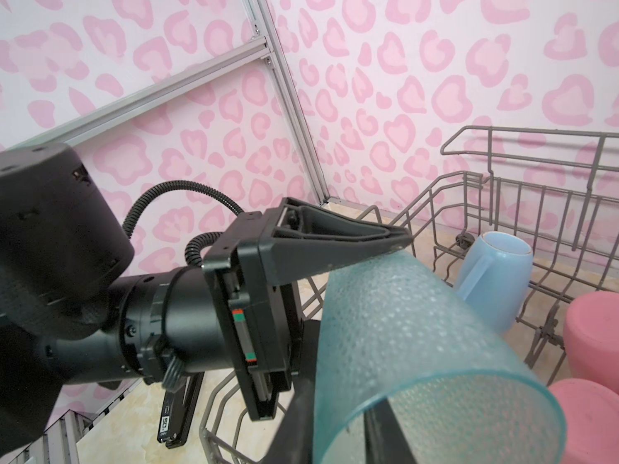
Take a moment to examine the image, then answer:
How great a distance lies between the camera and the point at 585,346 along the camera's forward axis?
0.231m

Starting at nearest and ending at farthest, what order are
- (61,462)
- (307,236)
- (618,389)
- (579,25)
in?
(307,236) → (618,389) → (579,25) → (61,462)

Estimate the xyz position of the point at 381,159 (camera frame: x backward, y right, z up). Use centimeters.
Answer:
(-63.7, 17.0, 15.8)

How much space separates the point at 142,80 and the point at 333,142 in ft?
1.340

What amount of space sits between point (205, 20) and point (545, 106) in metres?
0.616

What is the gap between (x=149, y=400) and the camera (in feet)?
1.748

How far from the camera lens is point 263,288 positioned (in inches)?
5.00

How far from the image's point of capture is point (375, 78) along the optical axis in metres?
0.534

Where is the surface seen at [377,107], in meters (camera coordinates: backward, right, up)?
(-0.566, 0.143, 0.239)

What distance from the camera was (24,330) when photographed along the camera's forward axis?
0.505 feet

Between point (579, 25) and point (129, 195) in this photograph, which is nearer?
point (579, 25)

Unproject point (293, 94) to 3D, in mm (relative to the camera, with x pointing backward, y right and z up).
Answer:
(-708, -36, 322)

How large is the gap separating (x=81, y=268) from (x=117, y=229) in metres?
0.026

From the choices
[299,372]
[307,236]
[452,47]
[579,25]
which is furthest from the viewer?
[452,47]

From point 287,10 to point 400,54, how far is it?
0.272 m

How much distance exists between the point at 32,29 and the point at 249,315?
0.573 m

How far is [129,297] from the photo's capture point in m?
0.159

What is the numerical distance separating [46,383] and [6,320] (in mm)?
38

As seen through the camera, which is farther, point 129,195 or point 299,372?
point 129,195

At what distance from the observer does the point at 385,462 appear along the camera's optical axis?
2.31 inches

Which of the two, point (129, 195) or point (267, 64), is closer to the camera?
point (129, 195)

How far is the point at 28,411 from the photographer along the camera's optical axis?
149 millimetres

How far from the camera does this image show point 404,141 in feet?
1.847
